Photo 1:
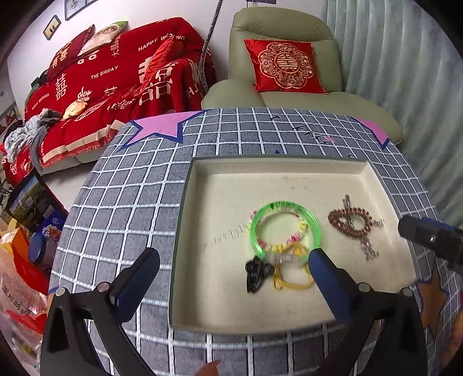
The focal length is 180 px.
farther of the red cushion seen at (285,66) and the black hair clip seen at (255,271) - the red cushion
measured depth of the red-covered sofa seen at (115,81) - 96.8 cm
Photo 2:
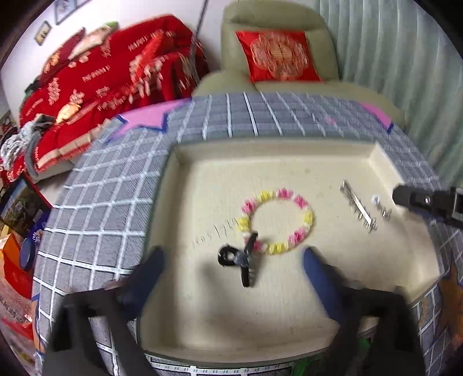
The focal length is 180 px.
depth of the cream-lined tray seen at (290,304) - 11.7 cm
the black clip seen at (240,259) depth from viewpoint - 12.5 cm
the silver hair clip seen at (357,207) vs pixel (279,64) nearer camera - the silver hair clip seen at (357,207)
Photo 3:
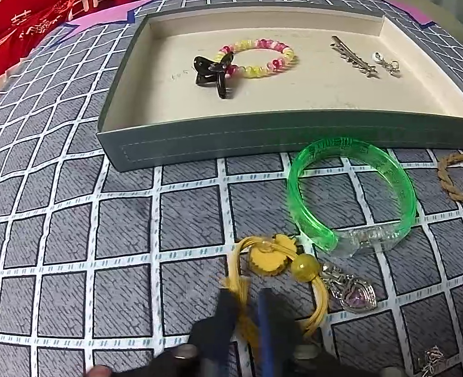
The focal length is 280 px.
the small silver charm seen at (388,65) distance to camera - 24.1 cm
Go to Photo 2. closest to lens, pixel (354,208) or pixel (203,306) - pixel (203,306)
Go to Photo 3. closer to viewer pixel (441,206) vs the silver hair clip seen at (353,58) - pixel (441,206)
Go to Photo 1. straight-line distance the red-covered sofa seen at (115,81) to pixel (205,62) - 75.0 cm
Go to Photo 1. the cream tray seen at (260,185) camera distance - 24.6 cm
